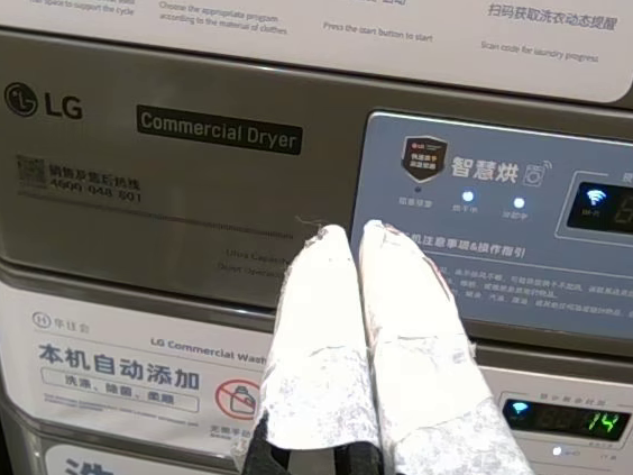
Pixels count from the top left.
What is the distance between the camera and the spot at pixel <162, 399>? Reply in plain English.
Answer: About 42.6cm from the camera.
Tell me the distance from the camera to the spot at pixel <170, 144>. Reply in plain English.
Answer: Roughly 33.5cm.
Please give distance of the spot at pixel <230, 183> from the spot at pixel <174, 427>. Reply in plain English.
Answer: roughly 17.6cm
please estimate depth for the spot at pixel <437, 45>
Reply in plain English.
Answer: I'd say 29.8cm.
